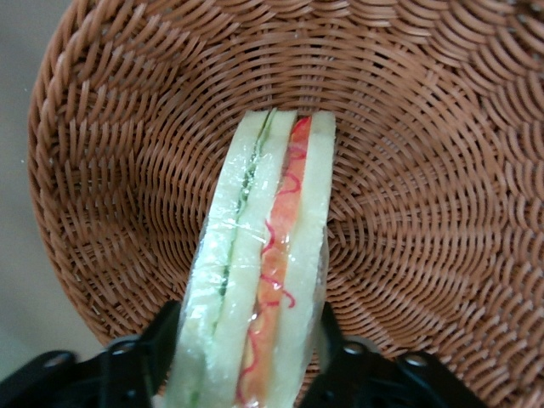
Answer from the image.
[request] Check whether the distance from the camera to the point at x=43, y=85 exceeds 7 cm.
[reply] Yes.
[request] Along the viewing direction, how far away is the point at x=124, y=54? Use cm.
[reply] 16 cm.
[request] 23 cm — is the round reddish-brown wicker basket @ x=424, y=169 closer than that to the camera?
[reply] Yes.
